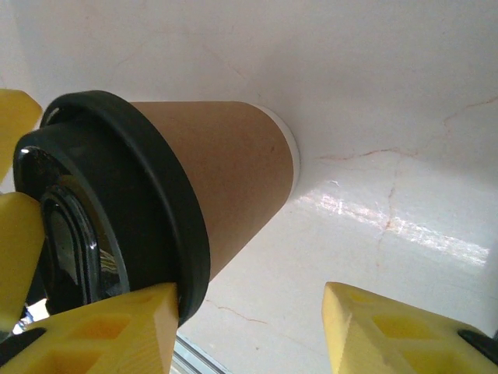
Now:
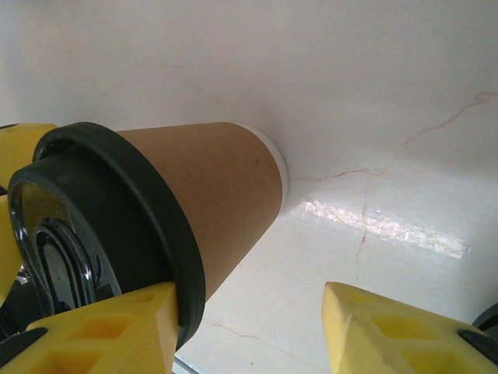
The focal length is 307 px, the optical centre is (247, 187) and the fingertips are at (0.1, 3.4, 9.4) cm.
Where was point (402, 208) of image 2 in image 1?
[433, 192]
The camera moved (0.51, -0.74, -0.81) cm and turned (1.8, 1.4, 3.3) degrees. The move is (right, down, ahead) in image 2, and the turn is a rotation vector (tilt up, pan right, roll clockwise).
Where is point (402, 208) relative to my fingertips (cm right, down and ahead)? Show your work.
Same point in image 1: (433, 192)
Lens distortion: small
Corrected for the turn = (433, 192) rotated by (-1.8, -1.4, -3.3) degrees = (423, 191)
Shift in x = 423 - 402 = 21 px
Pixels from centre = 423 - 247 = 176 px
Depth = (focal length * move right - pixels from centre * move ahead) / shift = (307 * 0.51 - 176 * (-0.81)) / 21 = (156.57 - (-142.56)) / 21 = 299.13 / 21 = 14.2 cm
Right of the camera = (x - centre x) * depth / focal length = (402 - 247) * 14.2 / 307 = 7.2 cm
Down from the camera = (y - centre y) * depth / focal length = (208 - 187) * 14.2 / 307 = 1.0 cm
From the fingertips = (right, down, depth) - fingertips = (7.2, 1.0, 14.2) - (0.1, 3.4, 9.4) = (7.1, -2.4, 4.8) cm
If I closed now, would that point be between the fingertips? no
